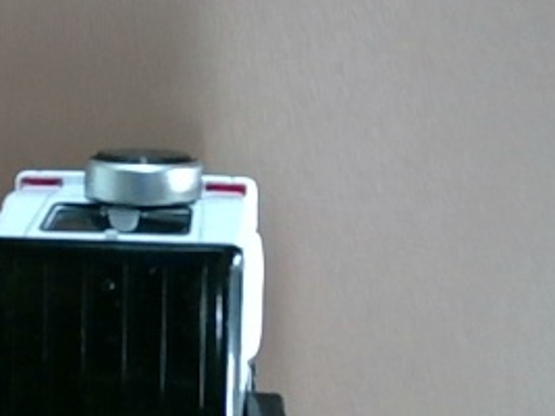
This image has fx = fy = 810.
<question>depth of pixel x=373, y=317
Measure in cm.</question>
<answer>20.6 centimetres, roughly.</answer>
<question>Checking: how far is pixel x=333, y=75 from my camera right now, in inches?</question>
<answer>Its depth is about 7.6 inches.</answer>
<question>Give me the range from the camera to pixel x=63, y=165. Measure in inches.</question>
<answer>Roughly 7.5 inches.</answer>
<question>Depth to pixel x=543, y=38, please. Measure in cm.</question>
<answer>About 19.8 centimetres.</answer>
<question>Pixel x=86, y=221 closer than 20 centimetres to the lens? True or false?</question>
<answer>true</answer>
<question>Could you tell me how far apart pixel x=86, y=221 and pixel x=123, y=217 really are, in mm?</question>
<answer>Somewhere around 6 millimetres.</answer>
